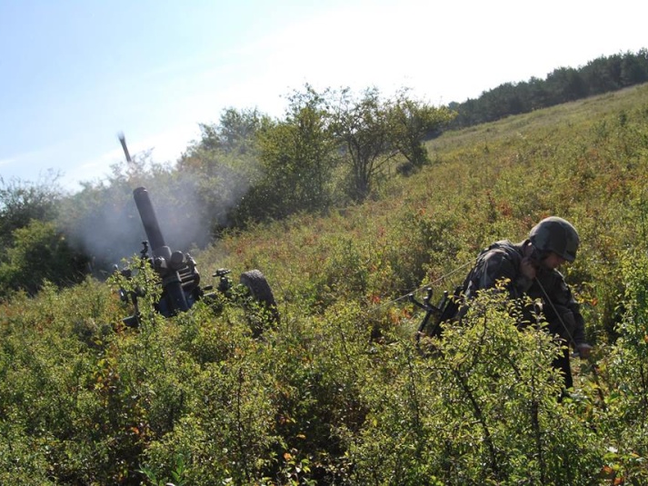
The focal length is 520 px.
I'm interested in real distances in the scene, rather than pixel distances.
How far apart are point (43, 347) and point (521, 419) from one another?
16.6ft

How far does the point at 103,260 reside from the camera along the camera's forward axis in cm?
2061

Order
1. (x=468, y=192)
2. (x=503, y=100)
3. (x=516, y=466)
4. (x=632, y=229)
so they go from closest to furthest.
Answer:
(x=516, y=466), (x=632, y=229), (x=468, y=192), (x=503, y=100)

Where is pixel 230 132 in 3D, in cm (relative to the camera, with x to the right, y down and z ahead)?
(-687, -813, 3827)

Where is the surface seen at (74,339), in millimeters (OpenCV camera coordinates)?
(-2996, 1158, 6246)

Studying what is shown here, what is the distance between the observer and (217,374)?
3368 millimetres

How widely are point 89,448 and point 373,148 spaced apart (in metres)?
22.2

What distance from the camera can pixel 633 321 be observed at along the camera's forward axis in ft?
7.85

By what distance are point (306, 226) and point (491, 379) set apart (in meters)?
13.0

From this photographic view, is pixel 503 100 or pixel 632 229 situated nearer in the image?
pixel 632 229

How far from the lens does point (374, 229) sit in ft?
37.0

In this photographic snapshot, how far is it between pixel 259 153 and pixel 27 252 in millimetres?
10519

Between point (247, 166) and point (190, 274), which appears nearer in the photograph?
point (190, 274)

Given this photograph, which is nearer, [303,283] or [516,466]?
[516,466]

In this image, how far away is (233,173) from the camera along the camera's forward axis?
2155 cm

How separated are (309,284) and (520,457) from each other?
17.0 feet

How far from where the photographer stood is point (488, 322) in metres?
2.45

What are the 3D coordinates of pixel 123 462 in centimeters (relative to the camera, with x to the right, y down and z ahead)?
(-153, 167, 395)

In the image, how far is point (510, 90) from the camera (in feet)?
218

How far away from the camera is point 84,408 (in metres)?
4.27

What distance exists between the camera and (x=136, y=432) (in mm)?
4092

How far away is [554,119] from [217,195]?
2322cm

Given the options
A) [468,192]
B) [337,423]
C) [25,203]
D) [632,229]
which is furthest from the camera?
[25,203]
